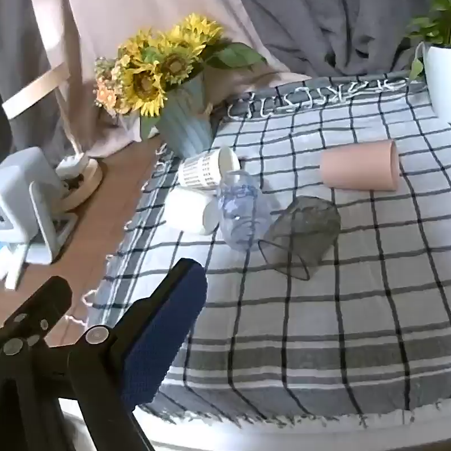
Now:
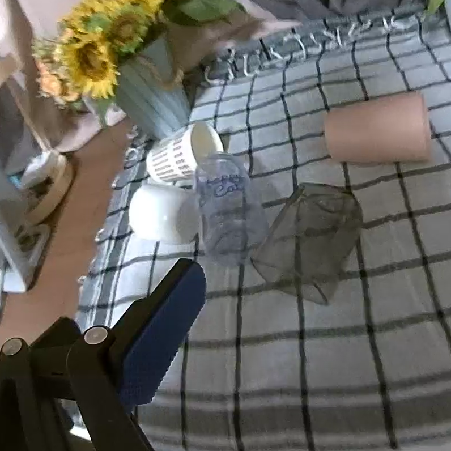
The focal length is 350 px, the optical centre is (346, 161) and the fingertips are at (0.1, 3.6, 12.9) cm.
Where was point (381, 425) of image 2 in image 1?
[338, 364]
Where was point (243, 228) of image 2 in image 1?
[254, 222]
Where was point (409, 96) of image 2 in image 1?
[387, 144]
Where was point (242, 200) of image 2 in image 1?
[253, 207]
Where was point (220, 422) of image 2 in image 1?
[218, 360]
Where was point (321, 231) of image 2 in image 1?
[310, 233]
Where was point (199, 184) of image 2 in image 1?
[222, 191]
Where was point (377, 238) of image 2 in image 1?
[349, 240]
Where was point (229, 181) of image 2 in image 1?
[247, 188]
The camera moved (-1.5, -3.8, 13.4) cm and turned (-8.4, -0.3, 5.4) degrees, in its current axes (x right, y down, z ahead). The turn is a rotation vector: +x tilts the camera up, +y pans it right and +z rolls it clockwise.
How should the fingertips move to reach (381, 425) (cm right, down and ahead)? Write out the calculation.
In image 1: (338, 364)
Lens distortion: too large to triangulate
Depth ≈ 20.3 cm
Right of the camera ≈ 2.6 cm
Down from the camera ≈ 19.5 cm
From the fingertips = (right, down, depth) - fingertips = (2.6, 19.5, 20.3) - (0.1, 3.6, 12.9) = (2.5, 15.9, 7.4) cm
If I closed now, would that point be between the fingertips? no
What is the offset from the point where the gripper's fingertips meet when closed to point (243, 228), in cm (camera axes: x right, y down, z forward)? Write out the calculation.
In image 1: (254, 222)
Lens distortion: small
Corrected for the turn = (254, 222) rotated by (8.4, 0.3, -5.4) degrees = (261, 178)
Parallax in y = 178 - 228 = -50 px
Pixels from centre = 178 - 161 = 17 px
Depth = (focal length · move down - pixels from centre · move ahead) / parallax = (350 · (-3.8) - 17 · 13.4) / (-50) = (-1330 - 227.8) / (-50) = -1557.8 / (-50) = 31.2 cm
Right of the camera ≈ -9.6 cm
Down from the camera ≈ 6.2 cm
From the fingertips = (right, down, depth) - fingertips = (-9.6, 6.2, 31.2) - (0.1, 3.6, 12.9) = (-9.7, 2.6, 18.3) cm
If I closed now, would that point be between the fingertips? no
